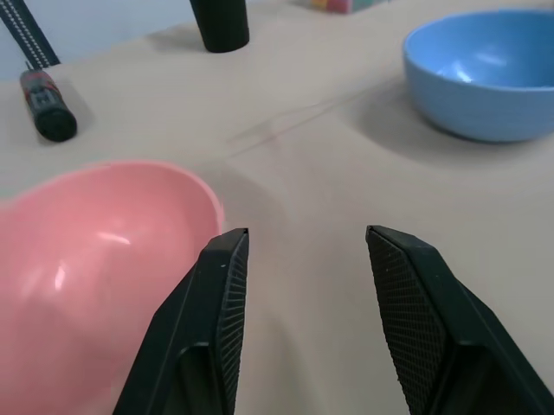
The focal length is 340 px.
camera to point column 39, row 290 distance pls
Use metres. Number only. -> 0.202
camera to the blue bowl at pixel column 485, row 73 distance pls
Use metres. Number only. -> 0.302
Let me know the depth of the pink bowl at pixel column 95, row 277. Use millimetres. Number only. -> 210
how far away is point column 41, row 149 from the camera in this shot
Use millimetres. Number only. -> 357
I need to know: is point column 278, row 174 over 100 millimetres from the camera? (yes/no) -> yes
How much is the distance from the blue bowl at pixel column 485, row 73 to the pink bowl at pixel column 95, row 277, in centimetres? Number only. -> 35.3
